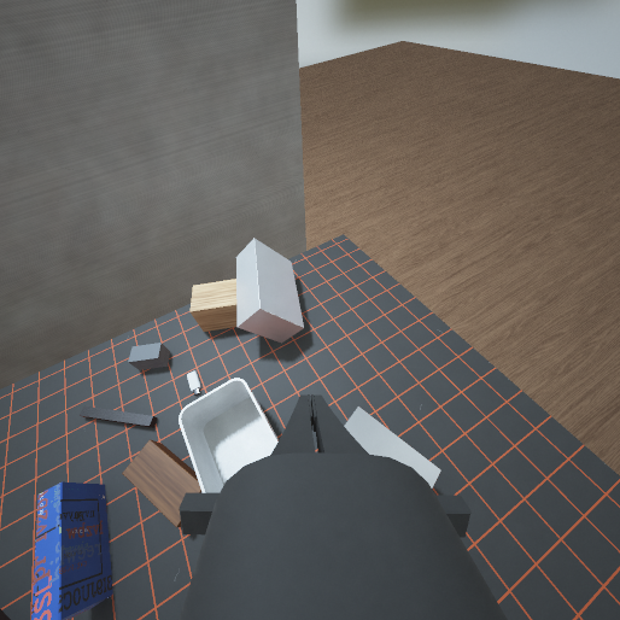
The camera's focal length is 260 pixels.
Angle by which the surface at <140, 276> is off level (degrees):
90 degrees
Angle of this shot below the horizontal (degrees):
54 degrees
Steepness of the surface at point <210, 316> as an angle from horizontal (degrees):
90 degrees
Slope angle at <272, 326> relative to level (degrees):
90 degrees
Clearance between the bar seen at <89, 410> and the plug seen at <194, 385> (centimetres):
4.9 cm
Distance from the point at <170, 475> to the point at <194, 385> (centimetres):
10.6 cm
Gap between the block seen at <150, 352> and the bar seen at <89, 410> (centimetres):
5.9 cm
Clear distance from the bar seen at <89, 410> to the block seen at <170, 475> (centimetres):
2.4 cm
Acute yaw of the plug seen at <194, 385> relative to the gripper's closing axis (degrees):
62 degrees
